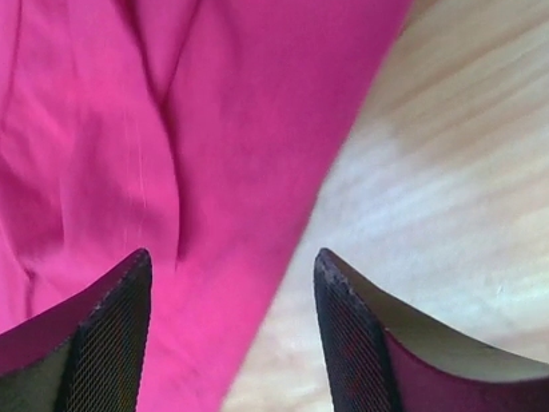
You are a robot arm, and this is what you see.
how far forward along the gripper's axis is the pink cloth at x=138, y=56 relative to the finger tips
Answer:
The pink cloth at x=138, y=56: 3.4in.
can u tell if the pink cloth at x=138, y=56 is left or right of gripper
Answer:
From what I can see, left.
